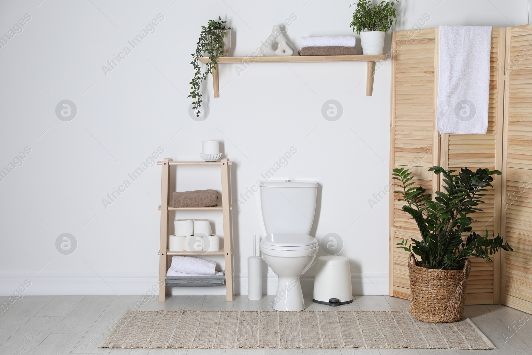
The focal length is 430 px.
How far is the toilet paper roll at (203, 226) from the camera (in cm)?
275.2
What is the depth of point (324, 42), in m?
2.590
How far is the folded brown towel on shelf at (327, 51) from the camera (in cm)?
259.0
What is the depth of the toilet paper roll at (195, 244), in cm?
273.4
